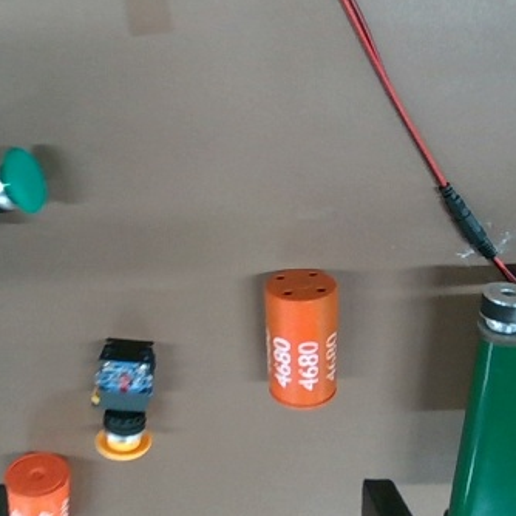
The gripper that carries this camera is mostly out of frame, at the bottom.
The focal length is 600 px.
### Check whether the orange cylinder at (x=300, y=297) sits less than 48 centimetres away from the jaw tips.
Yes.

